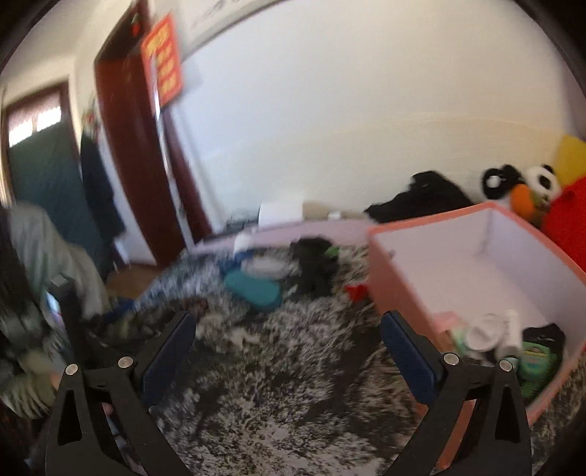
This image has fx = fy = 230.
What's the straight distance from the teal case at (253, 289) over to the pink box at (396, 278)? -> Just about 28.4 centimetres.
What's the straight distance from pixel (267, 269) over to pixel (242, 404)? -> Just about 29.0 centimetres.
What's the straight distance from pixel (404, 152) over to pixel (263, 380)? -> Just about 68.4 centimetres.
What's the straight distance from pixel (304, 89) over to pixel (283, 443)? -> Just about 84.8 centimetres.
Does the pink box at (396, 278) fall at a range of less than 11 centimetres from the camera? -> No
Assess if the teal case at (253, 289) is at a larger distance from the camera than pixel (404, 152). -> No
